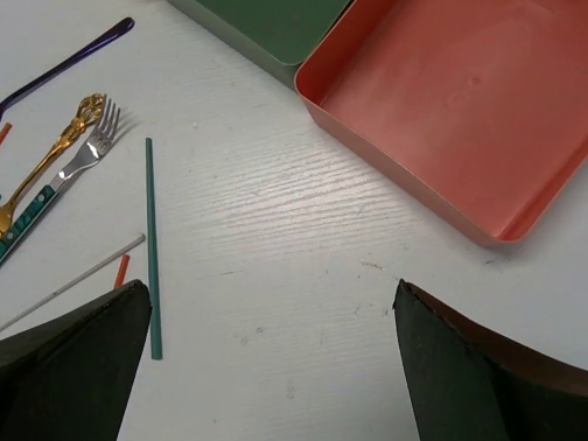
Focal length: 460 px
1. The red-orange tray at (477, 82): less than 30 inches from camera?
Yep.
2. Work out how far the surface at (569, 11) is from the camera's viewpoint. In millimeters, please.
Close to 341 millimeters.
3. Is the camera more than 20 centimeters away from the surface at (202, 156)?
Yep.
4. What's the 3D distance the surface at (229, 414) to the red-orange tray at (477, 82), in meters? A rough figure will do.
Looks like 0.32 meters.
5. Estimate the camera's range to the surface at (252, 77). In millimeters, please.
389 millimeters from the camera.
